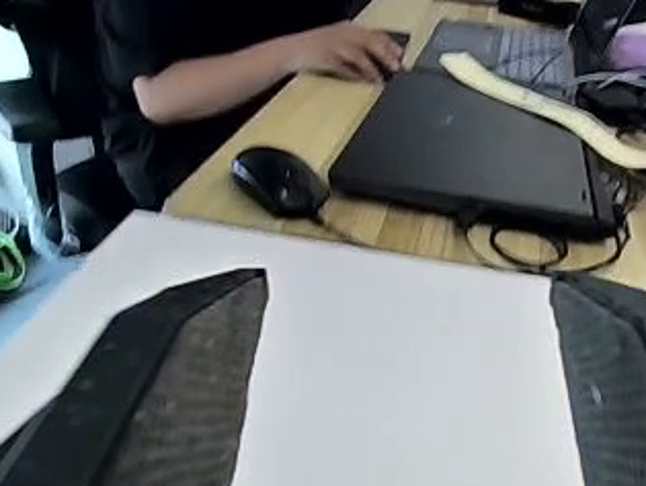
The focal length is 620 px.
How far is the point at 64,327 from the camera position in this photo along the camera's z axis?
1.368 ft

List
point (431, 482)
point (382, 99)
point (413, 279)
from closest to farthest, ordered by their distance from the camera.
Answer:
point (431, 482)
point (413, 279)
point (382, 99)

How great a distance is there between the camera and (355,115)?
77.8 cm

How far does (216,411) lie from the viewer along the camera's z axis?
0.272 ft

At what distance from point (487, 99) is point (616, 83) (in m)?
0.223

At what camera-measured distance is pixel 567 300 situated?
8.9 cm

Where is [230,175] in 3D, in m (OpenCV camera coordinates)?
(-0.087, -0.065, 0.626)

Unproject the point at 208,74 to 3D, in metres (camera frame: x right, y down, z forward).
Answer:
(-0.164, -0.246, 0.963)

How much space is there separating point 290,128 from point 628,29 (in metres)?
0.602

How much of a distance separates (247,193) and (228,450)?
51.5 centimetres

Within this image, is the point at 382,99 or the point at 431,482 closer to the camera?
the point at 431,482

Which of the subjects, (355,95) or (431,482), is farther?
(355,95)

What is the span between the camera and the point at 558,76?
92.2 cm

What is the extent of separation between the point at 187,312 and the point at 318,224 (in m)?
0.474

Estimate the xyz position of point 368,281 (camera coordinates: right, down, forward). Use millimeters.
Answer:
(34, 29, 466)

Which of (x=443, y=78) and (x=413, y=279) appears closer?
(x=413, y=279)

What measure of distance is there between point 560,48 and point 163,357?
1126mm

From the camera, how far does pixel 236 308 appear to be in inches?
3.56

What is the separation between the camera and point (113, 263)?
0.480 m

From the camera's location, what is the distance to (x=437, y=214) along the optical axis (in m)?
0.569

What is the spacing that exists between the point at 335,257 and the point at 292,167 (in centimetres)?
12.1

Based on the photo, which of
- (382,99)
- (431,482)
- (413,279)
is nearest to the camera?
(431,482)

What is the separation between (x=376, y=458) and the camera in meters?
0.326
